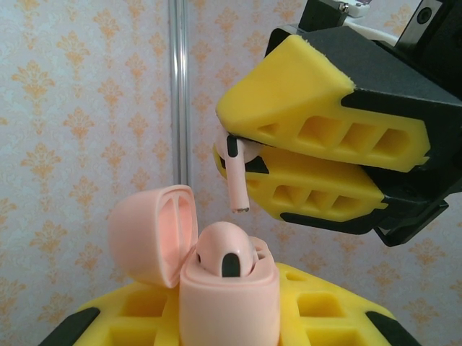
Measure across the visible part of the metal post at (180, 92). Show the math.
Physical span: about 4.3 cm
Edge pixels: (171, 93), (188, 92)
Span in the image = sqrt((188 - 171)^2 + (93 - 92)^2) = 17 px
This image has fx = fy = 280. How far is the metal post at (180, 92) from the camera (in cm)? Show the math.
Distance = focal length * physical span / span in the image = 280 * 4.3 / 17 = 70.8 cm
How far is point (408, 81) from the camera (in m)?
0.080
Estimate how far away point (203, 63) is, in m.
0.695
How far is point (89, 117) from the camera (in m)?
0.507
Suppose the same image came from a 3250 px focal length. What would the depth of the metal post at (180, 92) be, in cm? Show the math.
Distance = focal length * physical span / span in the image = 3250 * 4.3 / 17 = 822.1 cm
